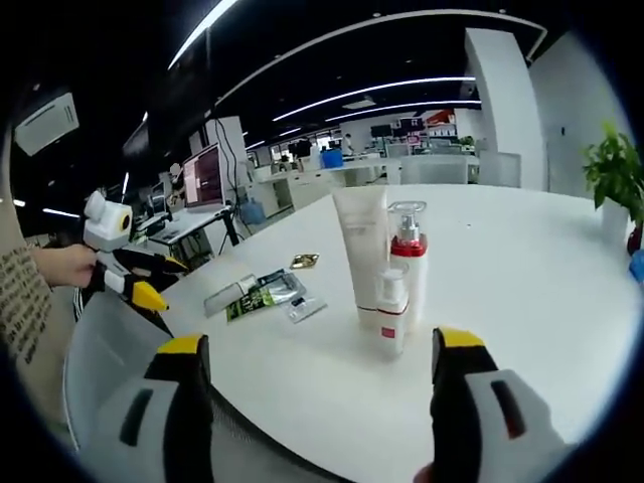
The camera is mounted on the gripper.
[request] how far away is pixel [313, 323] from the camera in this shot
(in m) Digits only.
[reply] 0.304
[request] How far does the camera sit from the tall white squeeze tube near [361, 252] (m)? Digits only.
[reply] 0.232
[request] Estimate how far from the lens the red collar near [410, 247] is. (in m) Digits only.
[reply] 0.197
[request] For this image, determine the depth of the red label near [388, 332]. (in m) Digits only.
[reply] 0.194
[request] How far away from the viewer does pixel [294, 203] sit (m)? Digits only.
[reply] 3.311
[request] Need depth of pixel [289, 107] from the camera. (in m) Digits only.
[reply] 4.513
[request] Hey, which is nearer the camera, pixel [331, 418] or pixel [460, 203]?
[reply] pixel [331, 418]
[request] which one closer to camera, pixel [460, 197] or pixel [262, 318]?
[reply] pixel [262, 318]
